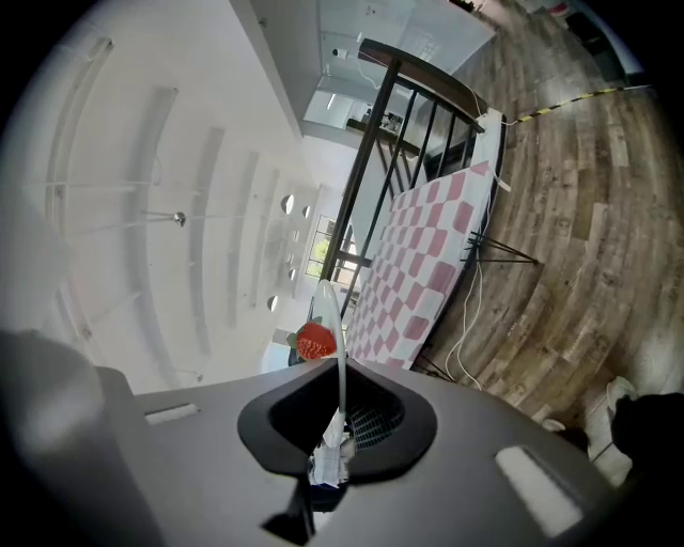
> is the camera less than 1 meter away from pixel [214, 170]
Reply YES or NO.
NO.
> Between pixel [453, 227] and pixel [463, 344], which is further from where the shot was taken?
Pixel [463, 344].
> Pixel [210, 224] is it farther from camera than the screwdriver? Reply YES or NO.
I'd need a view that shows the screwdriver, and this one doesn't.
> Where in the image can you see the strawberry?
[315, 340]
